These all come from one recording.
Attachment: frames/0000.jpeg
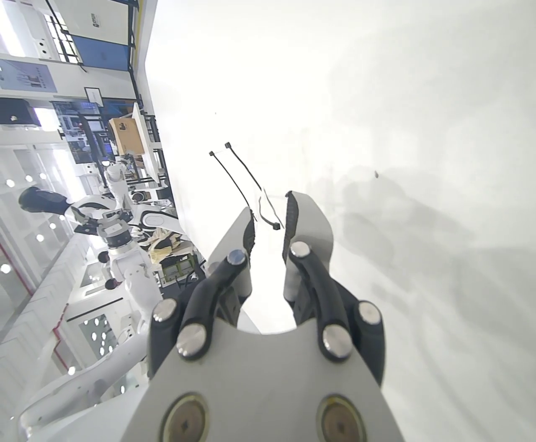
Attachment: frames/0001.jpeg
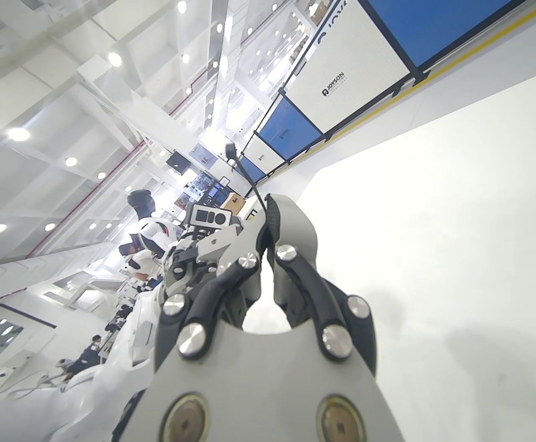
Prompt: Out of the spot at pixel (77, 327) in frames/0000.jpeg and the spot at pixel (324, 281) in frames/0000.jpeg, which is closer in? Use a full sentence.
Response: Between the spot at pixel (77, 327) in frames/0000.jpeg and the spot at pixel (324, 281) in frames/0000.jpeg, the one closer to the camera is the spot at pixel (324, 281) in frames/0000.jpeg.

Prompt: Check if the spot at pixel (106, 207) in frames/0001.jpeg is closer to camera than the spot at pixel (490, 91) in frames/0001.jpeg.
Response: No.

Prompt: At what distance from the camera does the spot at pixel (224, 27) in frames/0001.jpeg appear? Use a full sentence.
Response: Relative to the camera, the spot at pixel (224, 27) in frames/0001.jpeg sits at a depth of 174.8 inches.

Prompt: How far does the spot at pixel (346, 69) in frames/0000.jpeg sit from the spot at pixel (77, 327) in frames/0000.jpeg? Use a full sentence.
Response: Measured in 3D, the distance from the spot at pixel (77, 327) in frames/0000.jpeg to the spot at pixel (346, 69) in frames/0000.jpeg is 239.5 inches.

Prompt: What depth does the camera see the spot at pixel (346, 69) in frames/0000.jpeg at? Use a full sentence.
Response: Measured from the camera, the spot at pixel (346, 69) in frames/0000.jpeg is 4.1 inches away.

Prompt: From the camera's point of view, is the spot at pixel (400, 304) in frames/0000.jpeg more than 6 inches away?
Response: No.

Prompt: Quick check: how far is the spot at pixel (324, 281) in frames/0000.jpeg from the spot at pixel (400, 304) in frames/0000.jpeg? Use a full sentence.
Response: The actual distance between the spot at pixel (324, 281) in frames/0000.jpeg and the spot at pixel (400, 304) in frames/0000.jpeg is close to 2.9 inches.

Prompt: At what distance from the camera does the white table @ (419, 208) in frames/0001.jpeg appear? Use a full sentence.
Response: From the lens, the white table @ (419, 208) in frames/0001.jpeg is about 11.2 inches away.

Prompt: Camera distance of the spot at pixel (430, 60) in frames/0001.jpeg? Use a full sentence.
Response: The spot at pixel (430, 60) in frames/0001.jpeg is at a depth of 73.3 inches.

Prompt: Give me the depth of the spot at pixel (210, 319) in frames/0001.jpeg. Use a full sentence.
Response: Relative to the camera, the spot at pixel (210, 319) in frames/0001.jpeg sits at a depth of 2.5 inches.

